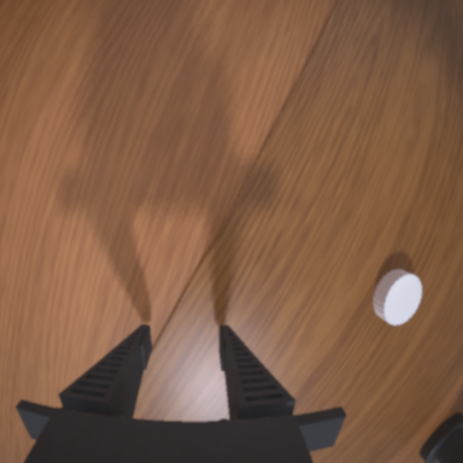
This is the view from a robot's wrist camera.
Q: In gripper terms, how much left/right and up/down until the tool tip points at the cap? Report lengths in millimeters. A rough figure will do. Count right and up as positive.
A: 149, 18
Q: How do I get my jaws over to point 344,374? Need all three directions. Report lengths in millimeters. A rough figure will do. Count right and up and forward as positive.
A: 125, -53, 14
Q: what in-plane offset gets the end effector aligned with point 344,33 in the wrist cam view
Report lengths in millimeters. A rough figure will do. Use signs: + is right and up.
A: 113, 207
